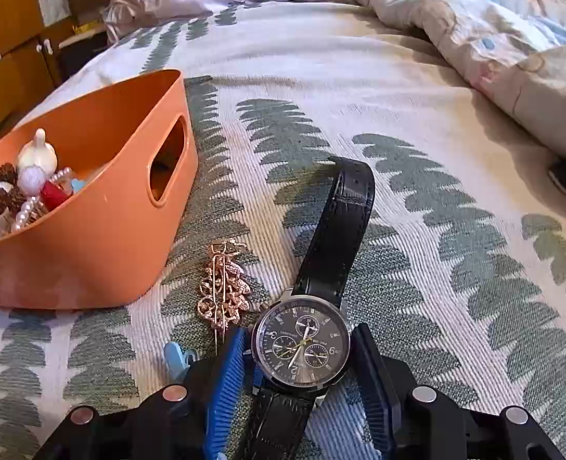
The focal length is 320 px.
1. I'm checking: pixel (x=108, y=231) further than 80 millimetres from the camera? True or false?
true
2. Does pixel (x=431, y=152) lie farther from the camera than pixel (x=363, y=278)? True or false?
true
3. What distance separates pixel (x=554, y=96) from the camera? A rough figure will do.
approx. 184 millimetres
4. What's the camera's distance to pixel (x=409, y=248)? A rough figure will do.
approx. 142 millimetres
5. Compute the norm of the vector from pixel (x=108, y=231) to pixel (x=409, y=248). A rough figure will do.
approx. 130 millimetres
